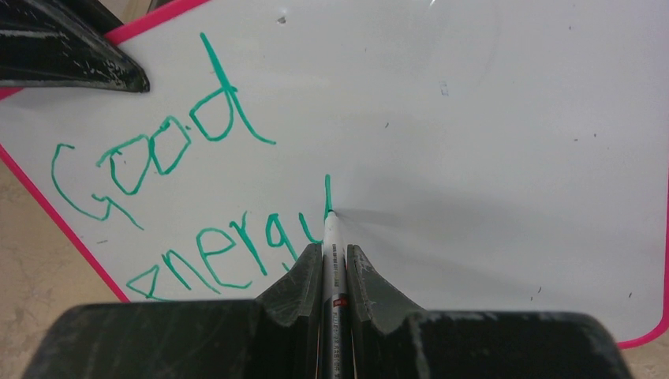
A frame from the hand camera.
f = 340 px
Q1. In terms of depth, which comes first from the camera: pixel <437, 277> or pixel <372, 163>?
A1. pixel <372, 163>

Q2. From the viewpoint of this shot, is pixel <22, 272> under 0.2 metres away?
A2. nope

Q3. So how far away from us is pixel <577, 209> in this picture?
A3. 0.177 metres

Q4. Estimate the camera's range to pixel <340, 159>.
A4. 0.177 metres

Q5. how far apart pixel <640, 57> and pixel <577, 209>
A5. 0.074 metres

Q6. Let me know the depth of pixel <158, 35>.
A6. 0.157 metres

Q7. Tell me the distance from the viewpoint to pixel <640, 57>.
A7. 0.143 metres

